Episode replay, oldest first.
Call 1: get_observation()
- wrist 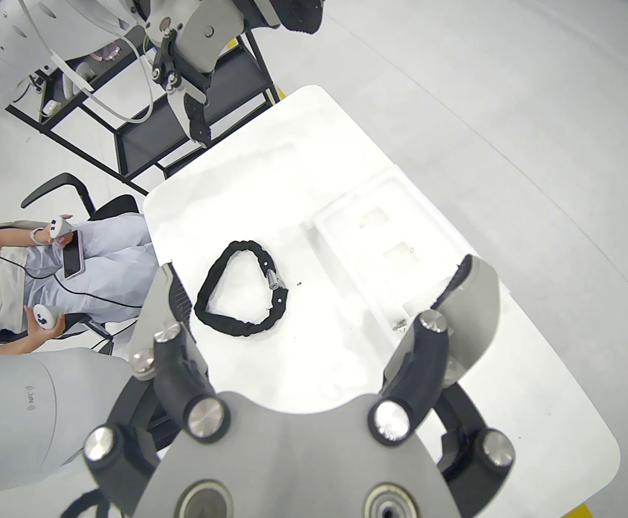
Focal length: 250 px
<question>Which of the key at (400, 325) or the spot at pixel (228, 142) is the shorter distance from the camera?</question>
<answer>the key at (400, 325)</answer>
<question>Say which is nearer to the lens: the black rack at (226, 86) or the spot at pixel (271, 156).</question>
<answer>the spot at pixel (271, 156)</answer>
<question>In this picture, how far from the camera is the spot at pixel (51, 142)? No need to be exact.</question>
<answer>approximately 210 centimetres</answer>
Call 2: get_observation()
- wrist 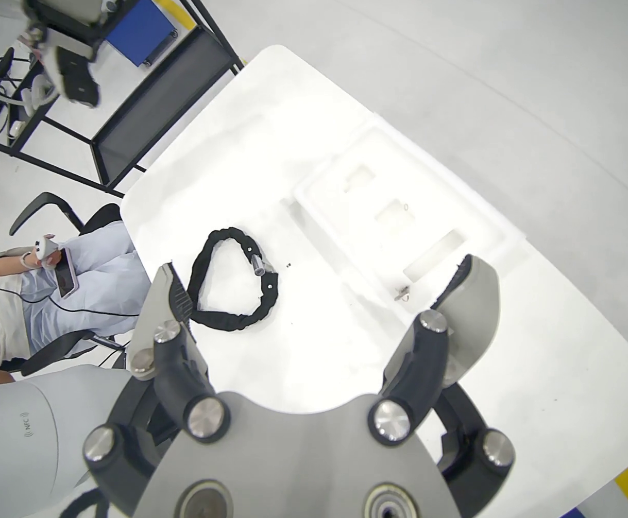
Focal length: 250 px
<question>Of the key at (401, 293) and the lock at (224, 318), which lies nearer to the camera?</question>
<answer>the key</answer>
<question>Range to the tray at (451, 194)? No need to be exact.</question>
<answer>approximately 37 centimetres</answer>
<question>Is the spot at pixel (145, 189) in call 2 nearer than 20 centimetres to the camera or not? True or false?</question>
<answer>false</answer>
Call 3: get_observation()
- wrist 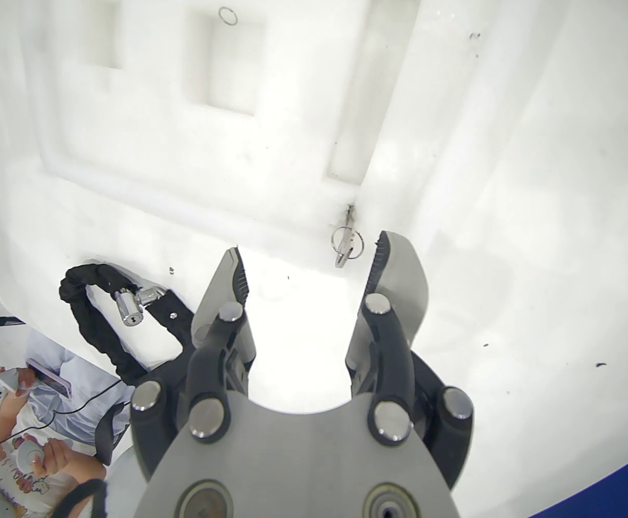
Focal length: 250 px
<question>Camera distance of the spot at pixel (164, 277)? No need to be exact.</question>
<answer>approximately 27 centimetres</answer>
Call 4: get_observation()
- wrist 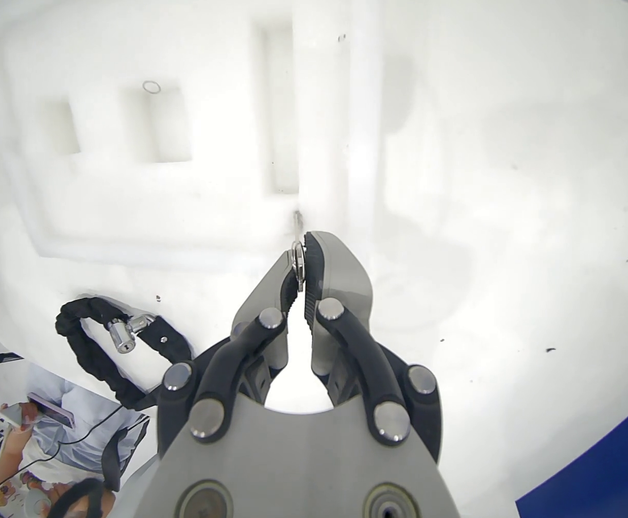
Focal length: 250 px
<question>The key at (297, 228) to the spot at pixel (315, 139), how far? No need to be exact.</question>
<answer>approximately 6 centimetres</answer>
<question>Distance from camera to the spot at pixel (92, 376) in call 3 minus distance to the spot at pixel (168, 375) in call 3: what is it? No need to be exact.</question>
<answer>approximately 51 centimetres</answer>
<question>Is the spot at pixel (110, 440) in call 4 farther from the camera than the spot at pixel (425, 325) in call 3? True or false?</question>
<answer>true</answer>
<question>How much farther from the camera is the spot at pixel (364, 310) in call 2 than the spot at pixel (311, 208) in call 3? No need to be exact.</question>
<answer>26 centimetres</answer>
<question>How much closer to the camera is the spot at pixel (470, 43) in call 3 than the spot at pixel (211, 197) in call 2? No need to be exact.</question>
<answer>44 centimetres</answer>
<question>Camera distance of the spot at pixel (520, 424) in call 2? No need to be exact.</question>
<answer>approximately 33 centimetres</answer>
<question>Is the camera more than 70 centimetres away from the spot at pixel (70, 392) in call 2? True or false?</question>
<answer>false</answer>
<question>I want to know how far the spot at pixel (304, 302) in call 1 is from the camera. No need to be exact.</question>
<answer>approximately 50 centimetres</answer>
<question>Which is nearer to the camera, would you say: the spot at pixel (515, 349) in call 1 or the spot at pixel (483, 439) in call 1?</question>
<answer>the spot at pixel (483, 439) in call 1</answer>
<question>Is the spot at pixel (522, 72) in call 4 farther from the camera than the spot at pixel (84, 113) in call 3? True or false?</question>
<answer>false</answer>
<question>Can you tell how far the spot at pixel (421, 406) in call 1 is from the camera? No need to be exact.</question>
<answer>approximately 7 centimetres</answer>
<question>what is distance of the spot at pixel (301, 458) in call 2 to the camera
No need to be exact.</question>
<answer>approximately 5 centimetres</answer>
